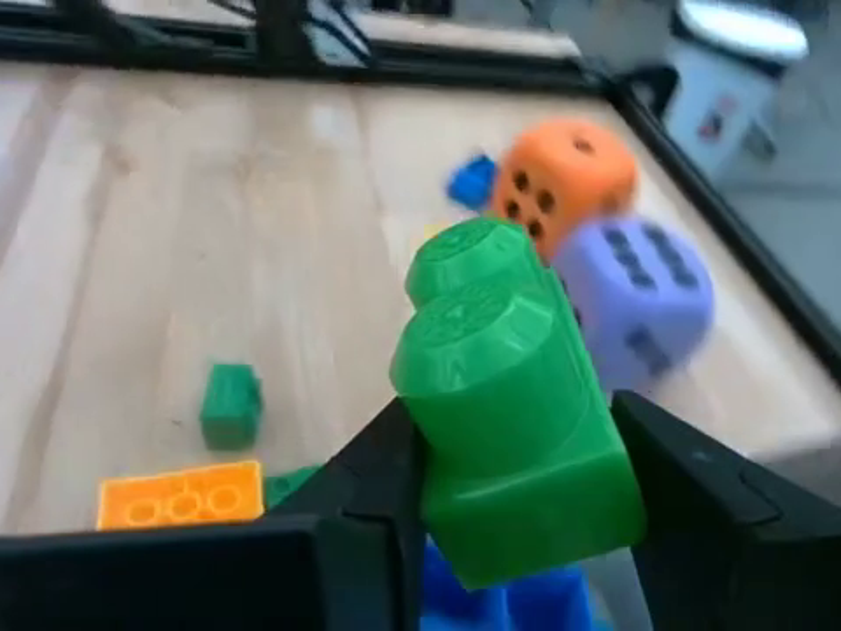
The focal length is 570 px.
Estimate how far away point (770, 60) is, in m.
1.848
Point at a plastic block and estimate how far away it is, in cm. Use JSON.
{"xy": [472, 181], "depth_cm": 45.1}
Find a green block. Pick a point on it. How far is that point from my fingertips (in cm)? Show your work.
Where the fingertips would meet: at (523, 415), depth ≈ 10.9 cm
Green block: at (233, 404), depth ≈ 26.7 cm
Ahead = object depth - fingertip depth = 26.7 - 10.9 = 15.8 cm
Right of the fingertips ≈ -12.2 cm
Down from the fingertips ≈ 2.2 cm
Distance = sqrt(ahead^2 + right^2 + down^2) = sqrt(15.8^2 + (-12.2)^2 + 2.2^2) = 20.1 cm
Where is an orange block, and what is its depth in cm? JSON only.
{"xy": [207, 493], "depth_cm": 24.4}
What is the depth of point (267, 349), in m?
0.324
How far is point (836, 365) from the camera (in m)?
0.403
